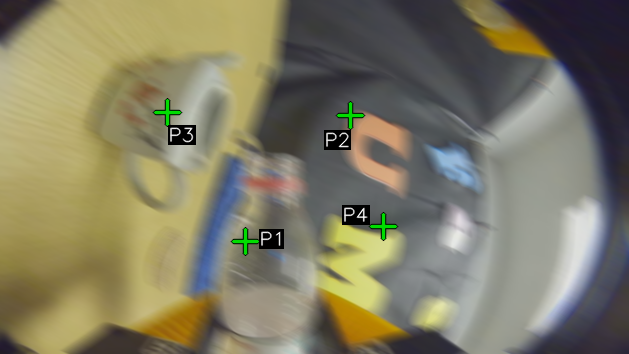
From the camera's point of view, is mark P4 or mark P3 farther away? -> Mark P4
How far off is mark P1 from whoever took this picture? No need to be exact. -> 10 cm
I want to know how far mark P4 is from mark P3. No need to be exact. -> 85 cm
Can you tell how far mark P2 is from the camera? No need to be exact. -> 93 cm
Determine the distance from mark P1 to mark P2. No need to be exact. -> 92 cm
